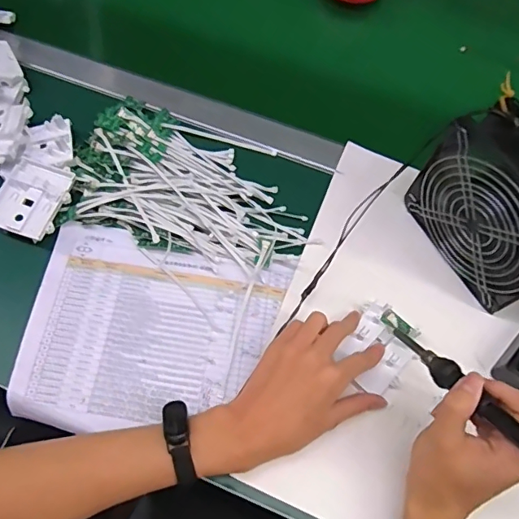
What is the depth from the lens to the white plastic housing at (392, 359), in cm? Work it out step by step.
Edges: (401, 317), (353, 384)
True size across the line of sight: about 7.7 cm
Apparent size = sqrt((401 - 353)^2 + (384 - 317)^2) = 82 px
Focal length: about 490 px
Depth = focal length * true size / apparent size = 490 * 7.7 / 82 = 46.0 cm
